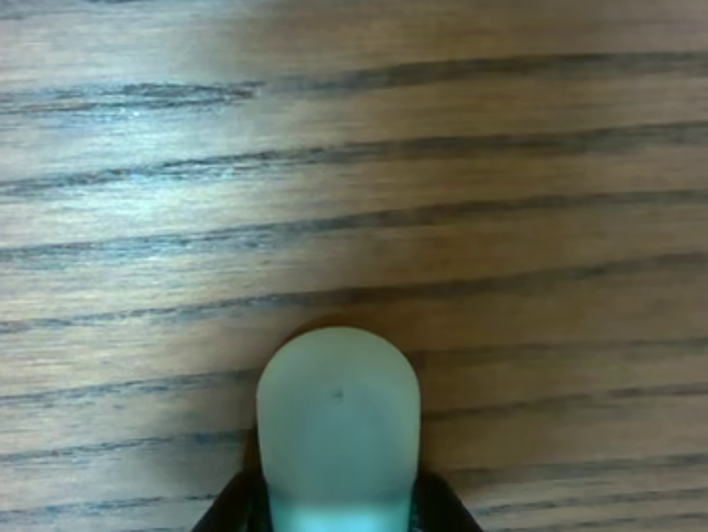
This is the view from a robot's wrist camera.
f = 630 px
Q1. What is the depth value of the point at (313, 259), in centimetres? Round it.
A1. 8 centimetres.

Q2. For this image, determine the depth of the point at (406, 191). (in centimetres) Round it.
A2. 8 centimetres.

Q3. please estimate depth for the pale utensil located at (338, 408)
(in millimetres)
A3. 82 millimetres.

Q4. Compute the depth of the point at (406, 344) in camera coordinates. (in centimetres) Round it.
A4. 9 centimetres.

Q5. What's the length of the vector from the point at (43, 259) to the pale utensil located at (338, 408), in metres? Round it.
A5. 0.04 metres.

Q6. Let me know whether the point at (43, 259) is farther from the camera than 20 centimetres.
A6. No.

